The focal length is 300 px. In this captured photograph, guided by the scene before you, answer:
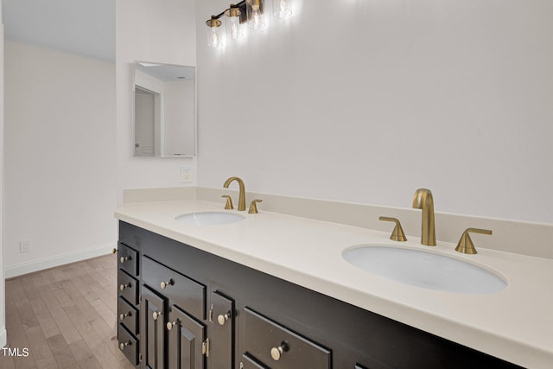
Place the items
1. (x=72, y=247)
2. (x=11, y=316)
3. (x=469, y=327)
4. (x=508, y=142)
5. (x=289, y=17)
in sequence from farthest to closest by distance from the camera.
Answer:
(x=72, y=247) > (x=11, y=316) > (x=289, y=17) > (x=508, y=142) > (x=469, y=327)

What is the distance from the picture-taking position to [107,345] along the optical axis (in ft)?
5.90

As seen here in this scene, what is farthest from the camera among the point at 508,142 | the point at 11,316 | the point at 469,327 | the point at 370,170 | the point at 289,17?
the point at 11,316

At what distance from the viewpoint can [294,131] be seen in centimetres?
143

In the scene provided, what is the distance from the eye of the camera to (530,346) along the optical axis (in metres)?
0.42

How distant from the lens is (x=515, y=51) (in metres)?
0.86

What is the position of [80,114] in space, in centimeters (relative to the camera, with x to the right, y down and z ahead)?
(-214, -76, 322)

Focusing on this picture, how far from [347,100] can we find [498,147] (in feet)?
1.83

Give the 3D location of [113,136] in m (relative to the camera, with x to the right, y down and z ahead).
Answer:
(-1.92, -0.56, 3.47)

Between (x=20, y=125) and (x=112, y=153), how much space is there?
0.86 meters

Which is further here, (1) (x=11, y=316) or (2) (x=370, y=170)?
(1) (x=11, y=316)

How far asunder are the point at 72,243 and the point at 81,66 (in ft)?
6.37

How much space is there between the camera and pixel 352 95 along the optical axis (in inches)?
47.9

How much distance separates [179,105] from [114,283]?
1.86m

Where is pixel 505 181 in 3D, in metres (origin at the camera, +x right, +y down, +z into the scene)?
(0.69, -0.01, 0.88)

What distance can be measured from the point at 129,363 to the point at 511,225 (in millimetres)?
1906

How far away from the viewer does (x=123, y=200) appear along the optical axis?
183cm

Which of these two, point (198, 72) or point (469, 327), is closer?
point (469, 327)

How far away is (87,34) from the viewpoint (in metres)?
2.70

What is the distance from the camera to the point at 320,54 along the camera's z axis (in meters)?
1.32

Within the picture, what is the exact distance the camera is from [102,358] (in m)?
1.68

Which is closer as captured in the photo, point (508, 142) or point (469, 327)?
point (469, 327)

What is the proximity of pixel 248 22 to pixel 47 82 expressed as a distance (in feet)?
8.40
